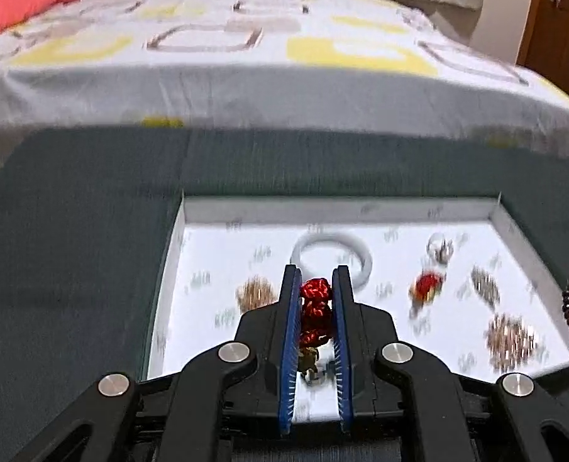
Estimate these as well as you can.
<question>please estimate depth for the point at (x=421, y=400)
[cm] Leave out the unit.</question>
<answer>6.6</answer>
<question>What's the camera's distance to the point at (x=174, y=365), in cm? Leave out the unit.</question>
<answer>24.9</answer>
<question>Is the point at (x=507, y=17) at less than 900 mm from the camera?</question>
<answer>nope</answer>
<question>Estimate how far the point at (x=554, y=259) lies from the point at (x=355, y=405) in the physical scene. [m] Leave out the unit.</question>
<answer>0.384</answer>
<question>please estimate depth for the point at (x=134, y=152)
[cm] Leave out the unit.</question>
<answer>49.1</answer>
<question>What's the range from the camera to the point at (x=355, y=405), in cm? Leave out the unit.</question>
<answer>7.0</answer>
